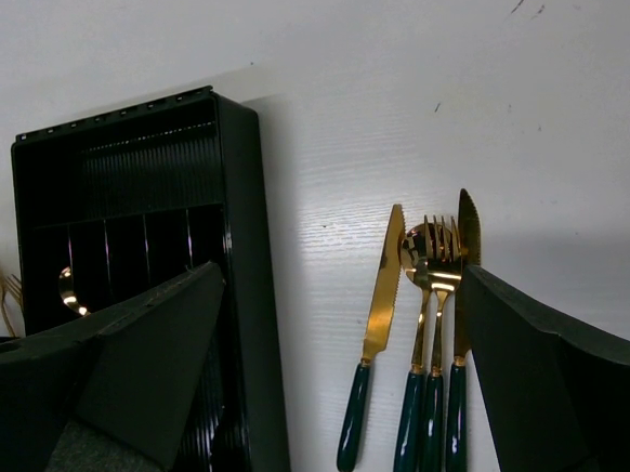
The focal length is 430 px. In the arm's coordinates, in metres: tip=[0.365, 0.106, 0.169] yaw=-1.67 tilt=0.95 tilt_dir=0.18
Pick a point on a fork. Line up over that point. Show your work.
Fork: pixel (444, 253)
Spot straight below the gripper: (424, 253)
Gap right in the picture ~ 0.012 m
Gap up in the picture ~ -0.001 m
Picture right, in the arm's axes = (cos(yaw), sin(yaw)) = (cos(-1.67), sin(-1.67)) = (-0.099, -0.995)
Picture up, in the arm's axes = (-sin(yaw), cos(yaw)) = (0.995, -0.099)
Move = gap right * picture right + gap up * picture up = 0.012 * (-0.099, -0.995) + (-0.001) * (0.995, -0.099) = (-0.002, -0.012) m
Target = tip + move = (0.365, 0.106) + (-0.002, -0.012) = (0.363, 0.094) m
Distance to move = sqrt((-0.002)**2 + (-0.012)**2) = 0.012 m
Already lined up (within 0.02 m)? 0.012 < 0.02, so yes
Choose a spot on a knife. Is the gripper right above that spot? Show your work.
Knife: pixel (376, 336)
Spot straight below the gripper: (424, 253)
Gap right in the picture ~ -0.037 m
Gap up in the picture ~ -0.061 m
Picture right, in the arm's axes = (cos(yaw), sin(yaw)) = (cos(-1.67), sin(-1.67)) = (-0.099, -0.995)
Picture up, in the arm's axes = (-sin(yaw), cos(yaw)) = (0.995, -0.099)
Move = gap right * picture right + gap up * picture up = -0.037 * (-0.099, -0.995) + (-0.061) * (0.995, -0.099) = (-0.057, 0.043) m
Target = tip + move = (0.365, 0.106) + (-0.057, 0.043) = (0.308, 0.149) m
Distance to move = sqrt((-0.057)**2 + 0.043**2) = 0.071 m
Lined up (within 0.02 m)? 0.071 >= 0.02, so no
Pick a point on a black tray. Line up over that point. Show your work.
Black tray: pixel (133, 195)
Spot straight below the gripper: (424, 253)
Gap right in the picture ~ -0.258 m
Gap up in the picture ~ 0.044 m
Picture right, in the arm's axes = (cos(yaw), sin(yaw)) = (cos(-1.67), sin(-1.67)) = (-0.099, -0.995)
Picture up, in the arm's axes = (-sin(yaw), cos(yaw)) = (0.995, -0.099)
Move = gap right * picture right + gap up * picture up = -0.258 * (-0.099, -0.995) + 0.044 * (0.995, -0.099) = (0.069, 0.252) m
Target = tip + move = (0.365, 0.106) + (0.069, 0.252) = (0.434, 0.358) m
Distance to move = sqrt(0.069**2 + 0.252**2) = 0.261 m
Already lined up (within 0.02 m)? 0.261 >= 0.02, so no
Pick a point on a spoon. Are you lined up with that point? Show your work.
Spoon: pixel (66, 286)
Spot straight below the gripper: (424, 253)
Gap right in the picture ~ -0.307 m
Gap up in the picture ~ -0.036 m
Picture right, in the arm's axes = (cos(yaw), sin(yaw)) = (cos(-1.67), sin(-1.67)) = (-0.099, -0.995)
Picture up, in the arm's axes = (-sin(yaw), cos(yaw)) = (0.995, -0.099)
Move = gap right * picture right + gap up * picture up = -0.307 * (-0.099, -0.995) + (-0.036) * (0.995, -0.099) = (-0.005, 0.309) m
Target = tip + move = (0.365, 0.106) + (-0.005, 0.309) = (0.360, 0.415) m
Distance to move = sqrt((-0.005)**2 + 0.309**2) = 0.309 m
Lined up (within 0.02 m)? 0.309 >= 0.02, so no
